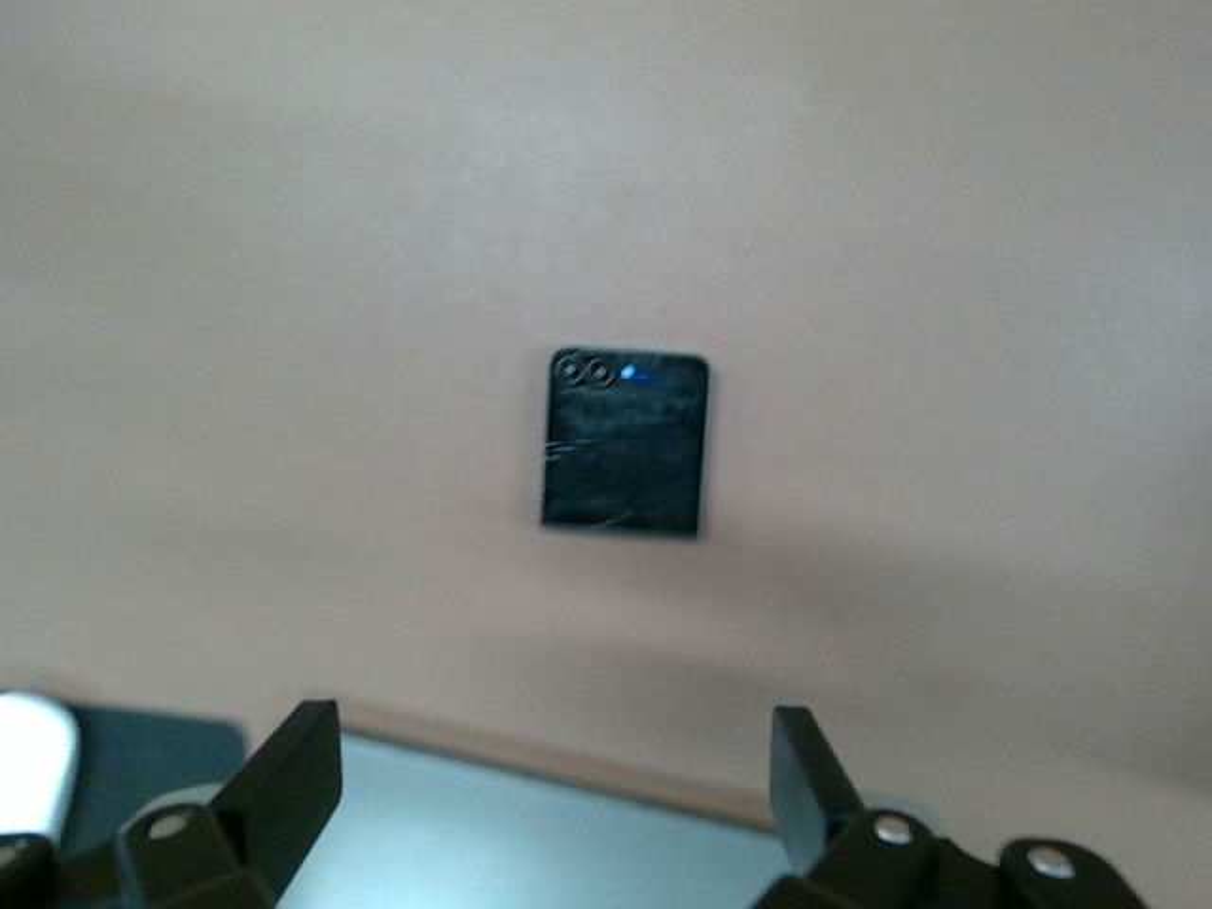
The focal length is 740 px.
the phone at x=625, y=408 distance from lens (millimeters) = 330
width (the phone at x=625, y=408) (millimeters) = 70
